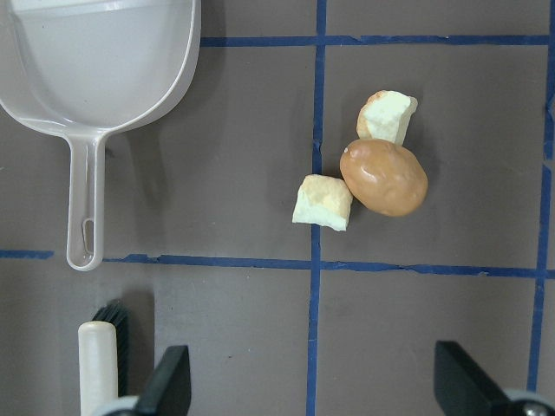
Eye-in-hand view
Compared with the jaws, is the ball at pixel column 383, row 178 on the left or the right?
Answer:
Right.
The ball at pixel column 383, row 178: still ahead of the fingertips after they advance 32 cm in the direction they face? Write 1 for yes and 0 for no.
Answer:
0
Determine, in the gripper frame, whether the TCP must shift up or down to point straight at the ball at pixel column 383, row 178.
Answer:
Up.
